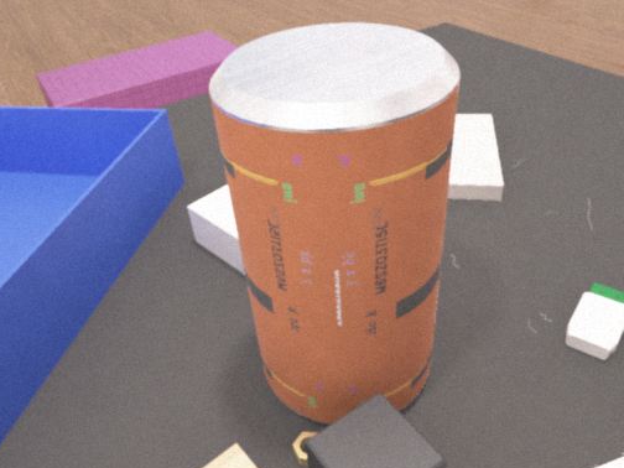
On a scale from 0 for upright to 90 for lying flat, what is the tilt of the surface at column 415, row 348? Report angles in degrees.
0 deg
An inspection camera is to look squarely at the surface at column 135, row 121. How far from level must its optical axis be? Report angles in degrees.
0 deg
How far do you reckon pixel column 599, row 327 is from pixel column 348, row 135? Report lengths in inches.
5.9 inches
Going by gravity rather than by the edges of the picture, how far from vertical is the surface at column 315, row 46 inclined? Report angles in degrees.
90 deg
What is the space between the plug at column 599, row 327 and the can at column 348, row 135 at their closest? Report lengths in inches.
2.1 inches
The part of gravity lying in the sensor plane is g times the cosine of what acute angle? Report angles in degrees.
37 deg
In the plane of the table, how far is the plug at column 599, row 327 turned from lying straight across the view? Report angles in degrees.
53 deg
